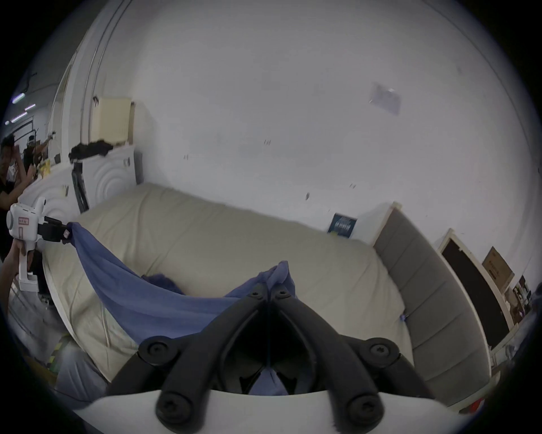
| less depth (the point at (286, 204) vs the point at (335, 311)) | point at (335, 311) |
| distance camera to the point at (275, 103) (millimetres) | 824 |
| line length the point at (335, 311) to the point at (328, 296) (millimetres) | 71 |
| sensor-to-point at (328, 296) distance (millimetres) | 568 |
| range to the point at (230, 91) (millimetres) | 828 |
